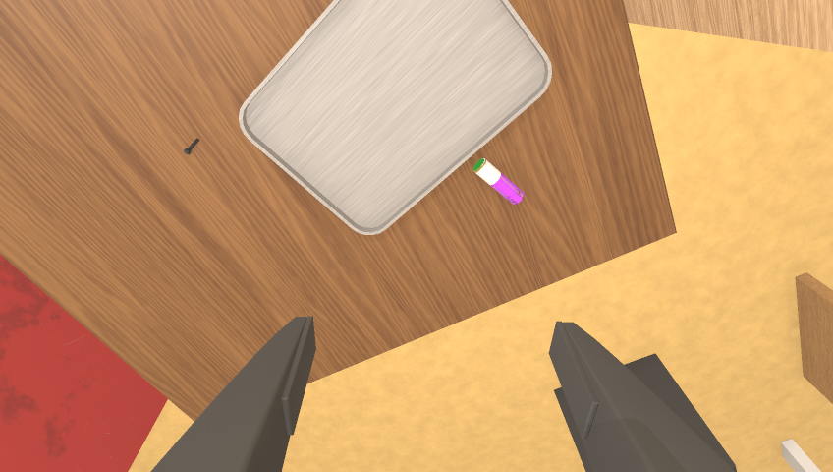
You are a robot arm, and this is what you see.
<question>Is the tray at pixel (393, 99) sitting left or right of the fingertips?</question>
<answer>Left</answer>
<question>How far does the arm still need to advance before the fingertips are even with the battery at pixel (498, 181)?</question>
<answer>~24.9 cm</answer>
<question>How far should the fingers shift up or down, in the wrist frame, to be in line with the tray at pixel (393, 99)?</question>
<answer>Up 1.9 cm</answer>
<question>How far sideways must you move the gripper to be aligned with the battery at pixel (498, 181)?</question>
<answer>Right 6.8 cm</answer>
